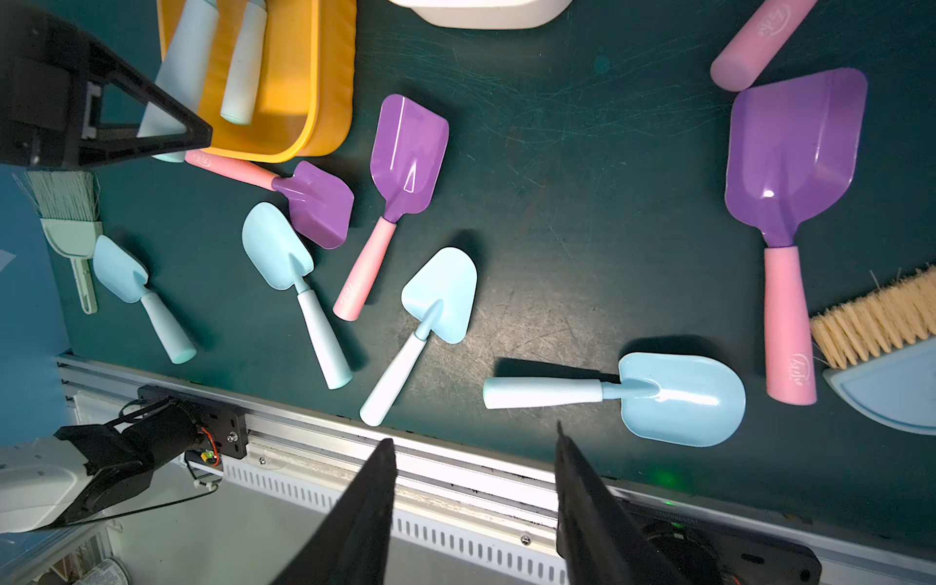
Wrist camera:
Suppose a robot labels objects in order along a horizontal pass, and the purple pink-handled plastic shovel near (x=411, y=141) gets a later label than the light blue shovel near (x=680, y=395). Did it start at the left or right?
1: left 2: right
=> 2
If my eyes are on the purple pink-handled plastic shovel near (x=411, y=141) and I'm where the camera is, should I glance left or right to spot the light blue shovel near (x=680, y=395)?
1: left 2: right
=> 2
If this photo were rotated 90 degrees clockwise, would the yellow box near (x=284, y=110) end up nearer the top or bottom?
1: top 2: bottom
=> 1
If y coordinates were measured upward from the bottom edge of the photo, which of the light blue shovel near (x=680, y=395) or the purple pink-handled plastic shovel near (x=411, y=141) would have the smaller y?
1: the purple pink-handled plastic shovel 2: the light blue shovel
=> 2
